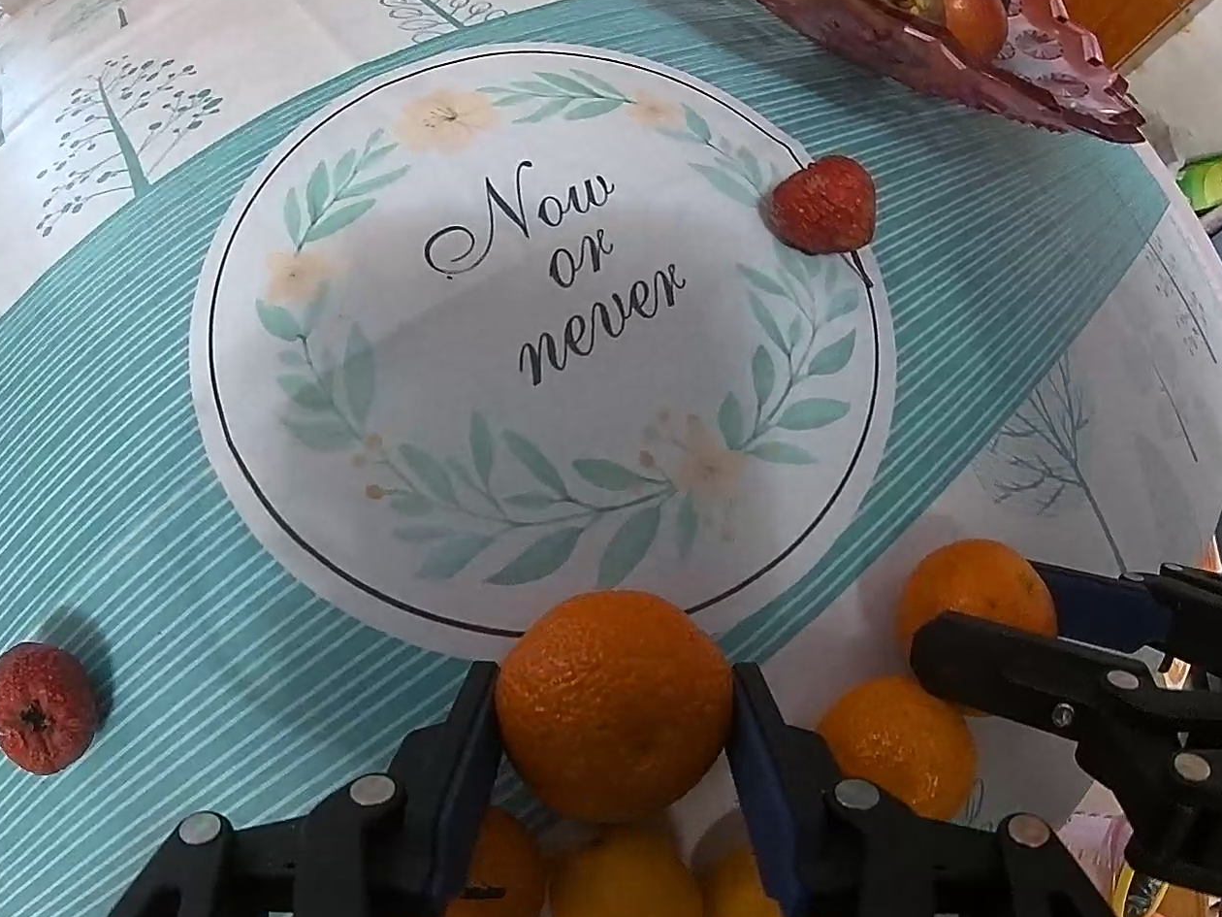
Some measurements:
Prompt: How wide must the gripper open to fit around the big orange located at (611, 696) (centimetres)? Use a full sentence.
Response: The big orange located at (611, 696) is roughly 4.1 centimetres across.

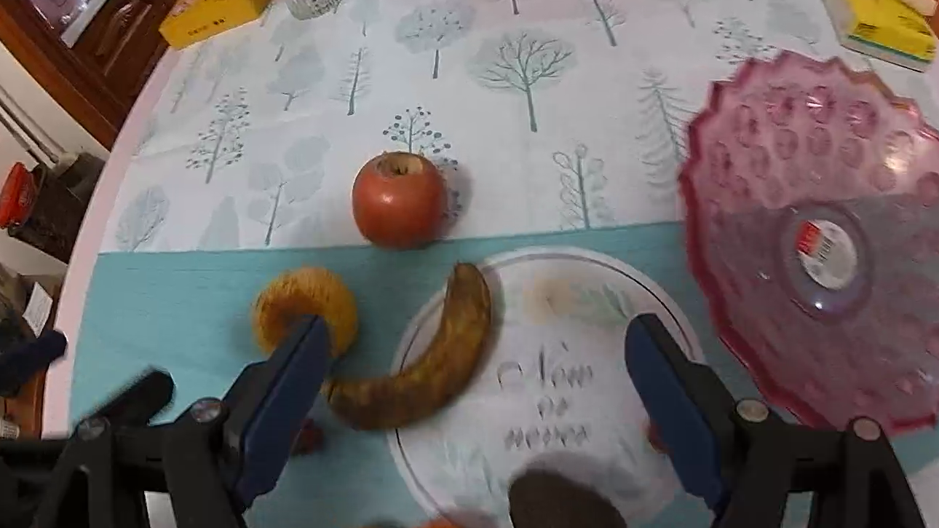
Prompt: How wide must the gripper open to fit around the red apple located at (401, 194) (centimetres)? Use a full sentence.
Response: The red apple located at (401, 194) is roughly 6.2 centimetres across.

